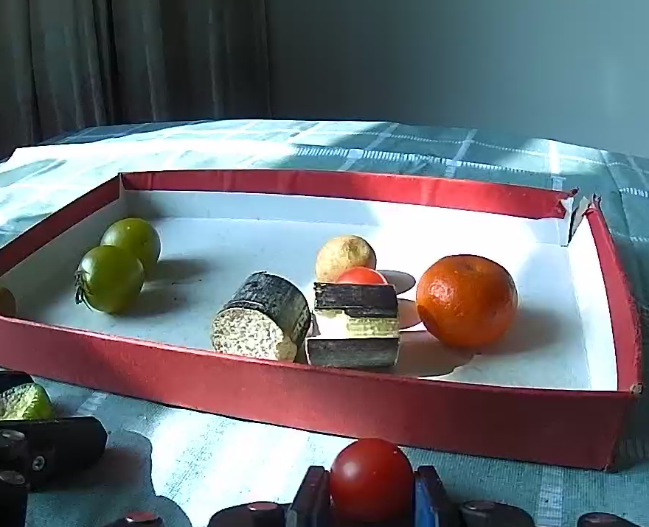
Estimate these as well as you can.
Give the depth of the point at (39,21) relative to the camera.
84.8 cm, roughly.

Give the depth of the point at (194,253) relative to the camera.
32.7 cm, roughly.

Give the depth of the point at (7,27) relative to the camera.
83.4 cm, roughly.

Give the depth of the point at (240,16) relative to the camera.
129.8 cm, roughly.

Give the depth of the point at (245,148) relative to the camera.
54.5 cm, roughly.

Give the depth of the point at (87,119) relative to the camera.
98.0 cm, roughly.

